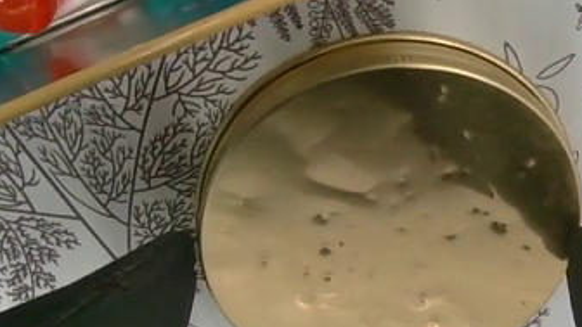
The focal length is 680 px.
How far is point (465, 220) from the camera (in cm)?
14.2
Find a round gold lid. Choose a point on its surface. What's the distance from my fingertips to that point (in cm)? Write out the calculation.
Where the fingertips would meet: at (380, 245), depth ≈ 14.9 cm
Round gold lid: at (387, 203), depth ≈ 13.8 cm
Ahead = object depth − fingertip depth = 13.8 − 14.9 = -1.1 cm
Right of the fingertips ≈ 0.1 cm
Down from the fingertips ≈ -1.0 cm
Straight-line distance = √(ahead² + right² + down²) = √((-1.1)² + 0.1² + (-1.0)²) = 1.5 cm
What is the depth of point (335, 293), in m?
0.148
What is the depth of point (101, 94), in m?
0.133
